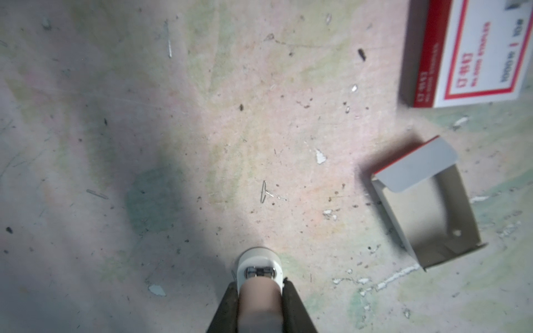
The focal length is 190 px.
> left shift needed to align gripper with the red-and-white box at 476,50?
No.
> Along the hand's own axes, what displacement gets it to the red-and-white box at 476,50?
Right by 77 mm, then up by 97 mm, then forward by 16 mm.
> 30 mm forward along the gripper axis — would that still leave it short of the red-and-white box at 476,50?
No.
